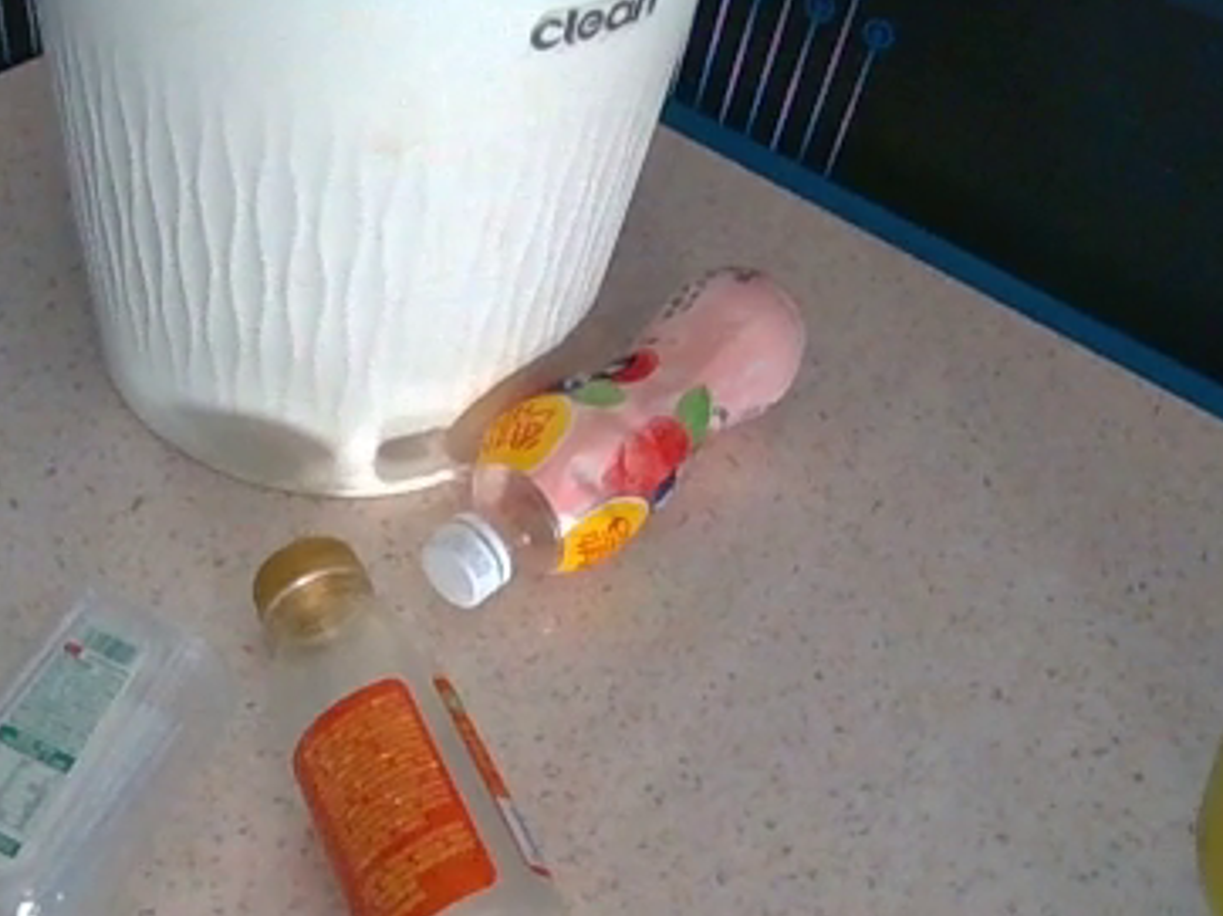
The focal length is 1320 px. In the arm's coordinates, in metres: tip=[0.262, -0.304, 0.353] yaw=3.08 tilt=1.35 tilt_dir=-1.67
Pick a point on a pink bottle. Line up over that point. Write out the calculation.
Pink bottle: pixel (650, 427)
Where the gripper would land: below the picture
Gap right in the picture ≈ 0.083 m
Gap up in the picture ≈ 0.312 m
Picture right, in the arm's axes = (cos(yaw), sin(yaw)) = (cos(3.08), sin(3.08)) = (-0.998, 0.062)
Picture up, in the arm's axes = (-sin(yaw), cos(yaw)) = (-0.062, -0.998)
Move = gap right · picture right + gap up · picture up = 0.083 · (-0.998, 0.062) + 0.312 · (-0.062, -0.998) = (-0.102, -0.306) m
Target = tip + move = (0.262, -0.304) + (-0.102, -0.306) = (0.160, -0.610) m
Length of the move = √((-0.102)² + (-0.306)²) = 0.323 m
Lined up before moving (within 0.02 m)? 0.323 ≥ 0.02, so no
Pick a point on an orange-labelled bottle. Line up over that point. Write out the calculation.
Orange-labelled bottle: pixel (413, 833)
Where the gripper would land: below the picture
Gap right in the picture ≈ 0.005 m
Gap up in the picture ≈ 0.143 m
Picture right, in the arm's axes = (cos(yaw), sin(yaw)) = (cos(3.08), sin(3.08)) = (-0.998, 0.062)
Picture up, in the arm's axes = (-sin(yaw), cos(yaw)) = (-0.062, -0.998)
Move = gap right · picture right + gap up · picture up = 0.005 · (-0.998, 0.062) + 0.143 · (-0.062, -0.998) = (-0.014, -0.142) m
Target = tip + move = (0.262, -0.304) + (-0.014, -0.142) = (0.248, -0.446) m
Length of the move = √((-0.014)² + (-0.142)²) = 0.143 m
Lined up before moving (within 0.02 m)? 0.143 ≥ 0.02, so no
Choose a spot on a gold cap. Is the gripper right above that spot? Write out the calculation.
Gold cap: pixel (309, 586)
Where the gripper would land: below the picture
Gap right in the picture ≈ -0.038 m
Gap up in the picture ≈ 0.236 m
Picture right, in the arm's axes = (cos(yaw), sin(yaw)) = (cos(3.08), sin(3.08)) = (-0.998, 0.062)
Picture up, in the arm's axes = (-sin(yaw), cos(yaw)) = (-0.062, -0.998)
Move = gap right · picture right + gap up · picture up = -0.038 · (-0.998, 0.062) + 0.236 · (-0.062, -0.998) = (0.023, -0.238) m
Target = tip + move = (0.262, -0.304) + (0.023, -0.238) = (0.285, -0.542) m
Length of the move = √(0.023² + (-0.238)²) = 0.239 m
Lined up (within 0.02 m)? 0.239 ≥ 0.02, so no
